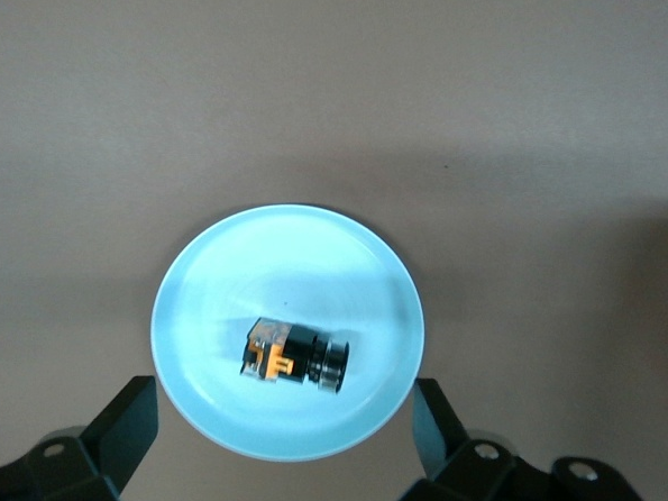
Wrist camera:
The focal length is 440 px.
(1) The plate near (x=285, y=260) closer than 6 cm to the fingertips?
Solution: no
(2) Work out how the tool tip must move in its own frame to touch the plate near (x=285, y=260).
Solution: 0.8 cm to the left, 3.5 cm up, 14.0 cm forward
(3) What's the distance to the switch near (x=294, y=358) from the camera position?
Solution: 27.6 cm
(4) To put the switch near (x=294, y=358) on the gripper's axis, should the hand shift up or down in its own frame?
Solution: down
